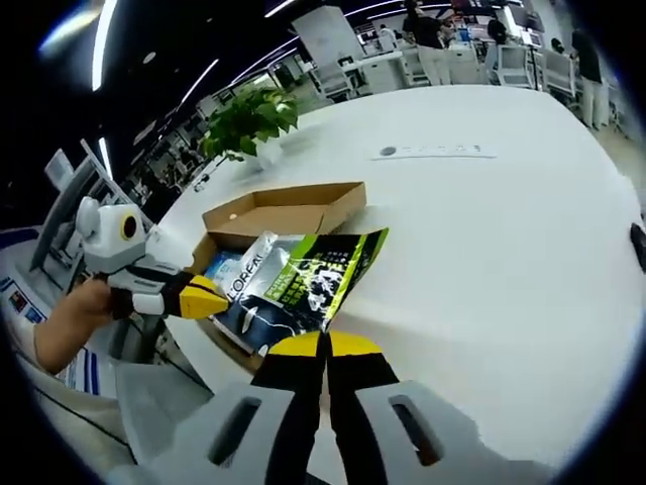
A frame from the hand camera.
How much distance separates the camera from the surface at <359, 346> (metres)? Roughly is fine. Roughly 0.09 m.
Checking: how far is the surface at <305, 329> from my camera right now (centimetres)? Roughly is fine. Roughly 14 cm.
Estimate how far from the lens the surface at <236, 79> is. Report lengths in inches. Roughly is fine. Roughly 179 in.
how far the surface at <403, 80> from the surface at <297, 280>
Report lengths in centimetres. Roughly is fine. Roughly 338 cm.
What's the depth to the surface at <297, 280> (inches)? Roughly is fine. Roughly 7 in.
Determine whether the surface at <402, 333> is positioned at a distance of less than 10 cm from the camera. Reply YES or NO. NO.
